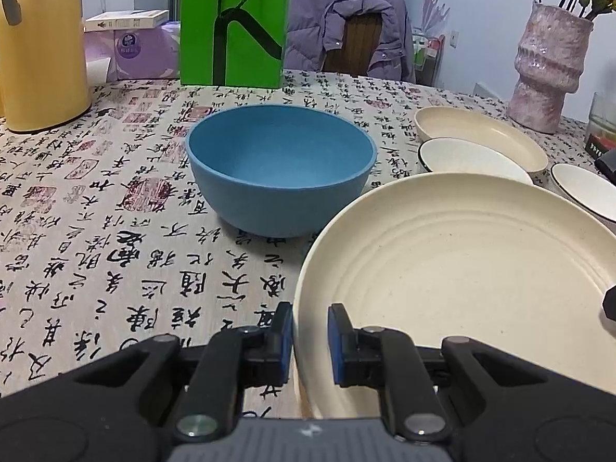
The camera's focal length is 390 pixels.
Question: Any idea how wide the blue bowl at (282, 169) is (centimeters)?
Answer: 12.7 cm

Question: Which one is deeper in the image, the green paper bag at (236, 7) or the large cream plate at (470, 275)?
Answer: The green paper bag

Question: Can you tell how far the yellow thermos at (39, 26) is from the camera (centimeters)?
Answer: 36.7 cm

